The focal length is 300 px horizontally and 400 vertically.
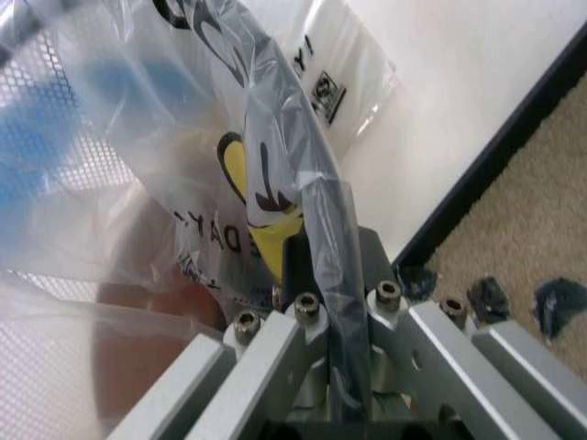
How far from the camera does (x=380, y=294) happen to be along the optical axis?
0.298ft

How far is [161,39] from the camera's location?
128mm

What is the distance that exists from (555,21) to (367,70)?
0.866 ft

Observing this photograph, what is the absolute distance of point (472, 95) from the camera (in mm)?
408

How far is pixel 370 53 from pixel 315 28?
74 mm

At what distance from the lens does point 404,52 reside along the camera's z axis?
14.44 inches

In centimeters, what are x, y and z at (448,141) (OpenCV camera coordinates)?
(22.9, -8.8, 42.9)

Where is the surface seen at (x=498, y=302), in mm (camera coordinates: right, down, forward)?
(284, 83, 402)

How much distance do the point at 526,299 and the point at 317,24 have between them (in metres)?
0.368

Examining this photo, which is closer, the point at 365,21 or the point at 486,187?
the point at 365,21

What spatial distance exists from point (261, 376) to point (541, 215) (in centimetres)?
47.9

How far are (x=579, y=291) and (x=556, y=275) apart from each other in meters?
0.025

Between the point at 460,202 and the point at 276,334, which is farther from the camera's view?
the point at 460,202

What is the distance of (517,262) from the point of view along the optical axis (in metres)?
0.401

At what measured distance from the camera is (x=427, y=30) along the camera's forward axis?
36.2 cm

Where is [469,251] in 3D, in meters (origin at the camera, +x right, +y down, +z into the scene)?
(0.276, 0.034, 0.458)

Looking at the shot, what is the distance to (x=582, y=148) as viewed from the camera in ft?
1.270

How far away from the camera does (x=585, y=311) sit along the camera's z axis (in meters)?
0.332

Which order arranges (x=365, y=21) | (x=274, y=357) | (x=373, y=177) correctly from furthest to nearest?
(x=373, y=177) > (x=365, y=21) > (x=274, y=357)

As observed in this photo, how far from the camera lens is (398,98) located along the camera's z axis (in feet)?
1.276

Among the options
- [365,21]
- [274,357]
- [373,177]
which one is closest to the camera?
[274,357]

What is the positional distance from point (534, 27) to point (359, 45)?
9.64 inches
